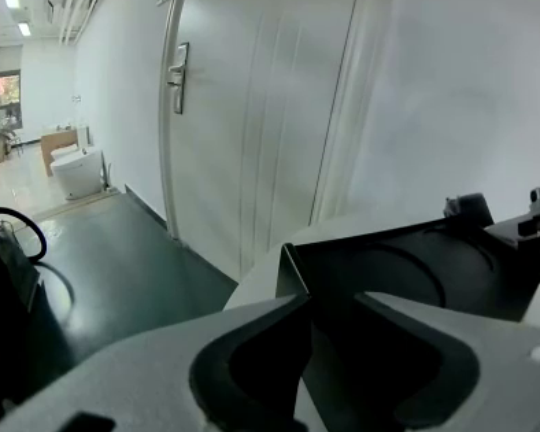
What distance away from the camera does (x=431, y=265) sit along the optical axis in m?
0.129

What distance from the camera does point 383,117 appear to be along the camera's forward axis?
426mm

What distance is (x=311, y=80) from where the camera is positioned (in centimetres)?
51.7

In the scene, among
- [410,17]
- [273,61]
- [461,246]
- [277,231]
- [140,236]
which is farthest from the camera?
[140,236]

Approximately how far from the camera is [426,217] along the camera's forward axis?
1.427ft

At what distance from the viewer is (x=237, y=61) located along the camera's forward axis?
2.186 ft

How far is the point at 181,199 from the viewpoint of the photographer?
4.145ft

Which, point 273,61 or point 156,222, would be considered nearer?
point 273,61

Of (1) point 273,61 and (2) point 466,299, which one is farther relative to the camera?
(1) point 273,61

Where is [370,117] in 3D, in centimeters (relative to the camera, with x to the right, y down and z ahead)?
(24.8, -25.5, 44.7)

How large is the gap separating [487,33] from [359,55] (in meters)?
0.326

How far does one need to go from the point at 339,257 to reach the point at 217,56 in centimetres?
93.3

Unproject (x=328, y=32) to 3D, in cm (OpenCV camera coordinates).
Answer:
(12.9, -51.0, 43.0)

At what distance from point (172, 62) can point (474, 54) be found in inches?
50.17

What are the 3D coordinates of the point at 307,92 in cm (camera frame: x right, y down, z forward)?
(9.5, -36.3, 54.0)

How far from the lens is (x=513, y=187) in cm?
26.3

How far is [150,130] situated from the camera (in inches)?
50.94

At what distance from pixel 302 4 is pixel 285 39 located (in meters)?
0.120

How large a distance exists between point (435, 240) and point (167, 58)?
1.354 m

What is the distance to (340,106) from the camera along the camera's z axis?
0.490 m

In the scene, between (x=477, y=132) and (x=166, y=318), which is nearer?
(x=477, y=132)

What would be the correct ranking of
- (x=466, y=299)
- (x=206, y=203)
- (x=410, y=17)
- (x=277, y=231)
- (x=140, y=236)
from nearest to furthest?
(x=466, y=299)
(x=410, y=17)
(x=277, y=231)
(x=206, y=203)
(x=140, y=236)

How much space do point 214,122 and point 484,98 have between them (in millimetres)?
935
